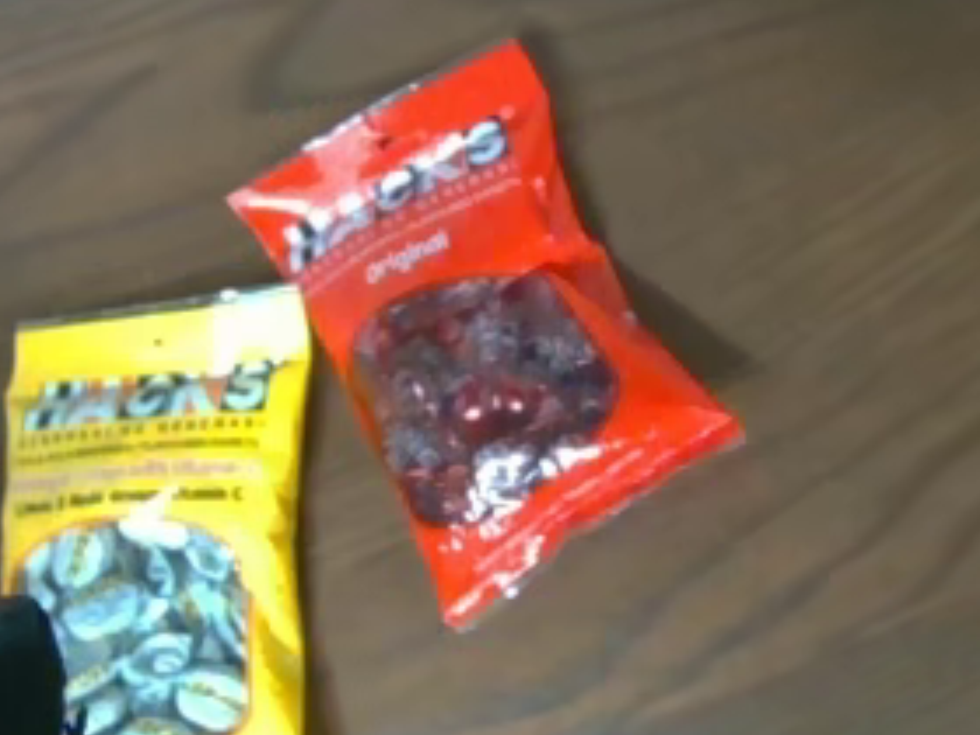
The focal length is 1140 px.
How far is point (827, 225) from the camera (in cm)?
38.8
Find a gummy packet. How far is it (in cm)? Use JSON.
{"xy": [530, 411], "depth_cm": 35.3}
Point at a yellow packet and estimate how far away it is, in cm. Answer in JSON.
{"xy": [159, 393], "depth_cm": 38.2}
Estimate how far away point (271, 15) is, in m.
0.44
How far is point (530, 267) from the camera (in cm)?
36.9
